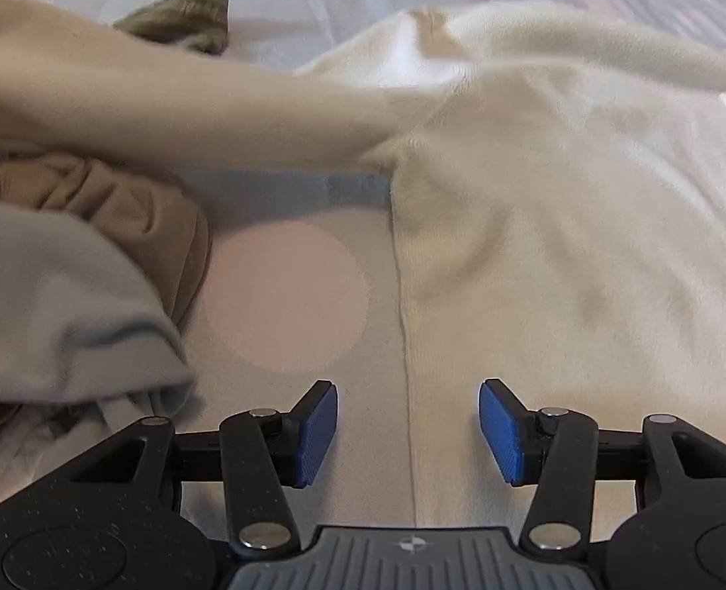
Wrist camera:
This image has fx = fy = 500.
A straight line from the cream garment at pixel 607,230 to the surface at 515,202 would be 5.1 centimeters long.
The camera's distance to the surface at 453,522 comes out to 15.7 centimeters.
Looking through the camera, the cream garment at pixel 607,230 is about 22.9 centimeters away.
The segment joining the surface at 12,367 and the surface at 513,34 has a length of 36.3 centimeters.
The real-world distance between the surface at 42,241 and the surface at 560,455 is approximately 16.1 centimeters.
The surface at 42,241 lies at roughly 14.0 centimeters from the camera.
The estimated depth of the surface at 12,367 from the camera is 12.5 centimeters.
